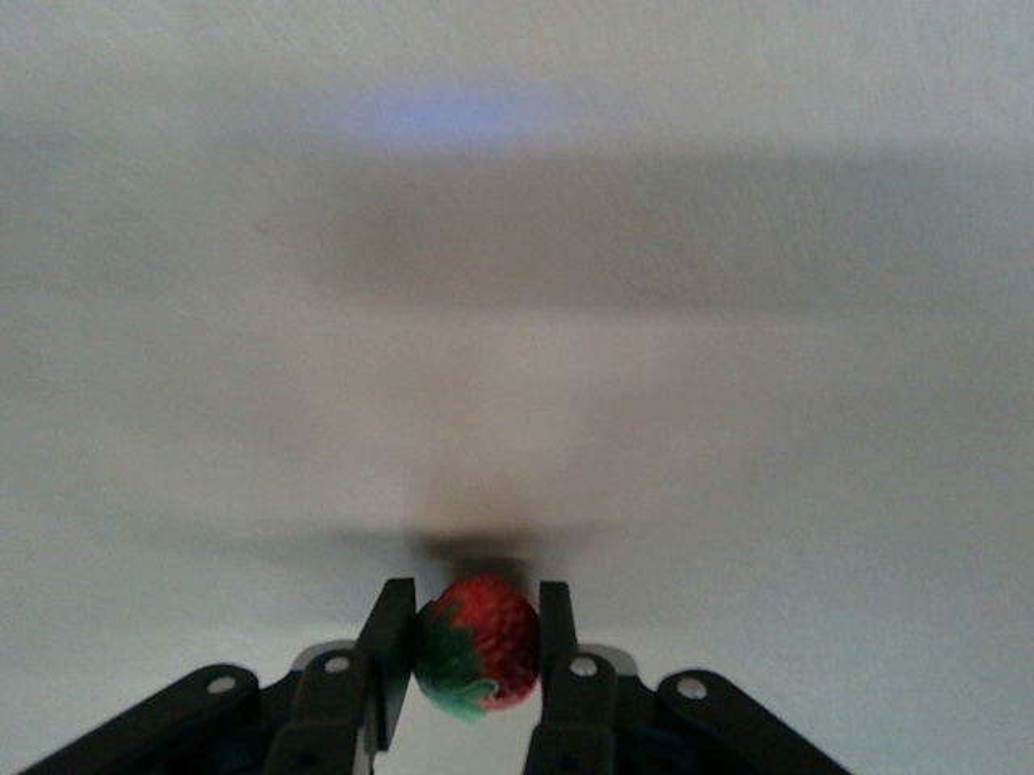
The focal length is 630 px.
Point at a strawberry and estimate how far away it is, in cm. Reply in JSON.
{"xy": [479, 630], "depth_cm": 14.0}
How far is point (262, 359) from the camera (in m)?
0.136
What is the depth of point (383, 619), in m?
0.138
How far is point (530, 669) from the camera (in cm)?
14.3
